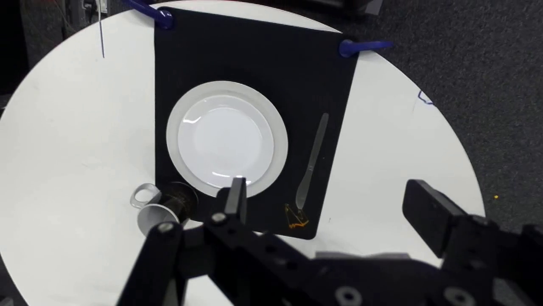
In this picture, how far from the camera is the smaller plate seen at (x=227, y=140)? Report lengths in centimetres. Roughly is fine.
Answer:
Looks like 59cm.
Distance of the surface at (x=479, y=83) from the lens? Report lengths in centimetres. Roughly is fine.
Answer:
Around 122cm.
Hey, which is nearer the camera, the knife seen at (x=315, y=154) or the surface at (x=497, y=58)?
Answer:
Looks like the knife seen at (x=315, y=154).
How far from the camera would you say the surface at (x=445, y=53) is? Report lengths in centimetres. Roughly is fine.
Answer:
About 120cm.
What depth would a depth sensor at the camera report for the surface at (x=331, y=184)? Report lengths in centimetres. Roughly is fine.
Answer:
Close to 61cm.
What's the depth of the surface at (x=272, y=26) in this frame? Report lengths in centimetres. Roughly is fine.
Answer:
Close to 52cm.
